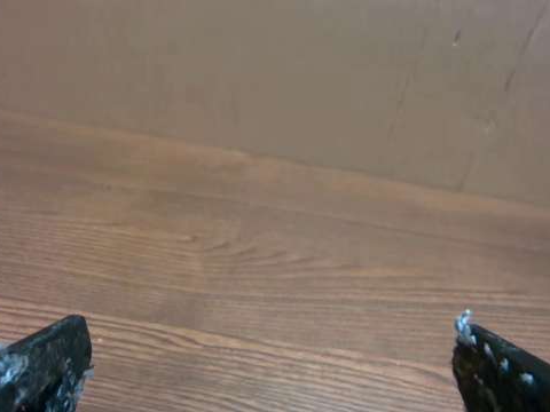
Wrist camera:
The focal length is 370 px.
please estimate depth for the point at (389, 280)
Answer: 39.2 cm
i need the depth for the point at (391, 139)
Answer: 60.4 cm
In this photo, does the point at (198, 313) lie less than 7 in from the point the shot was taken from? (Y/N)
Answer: N
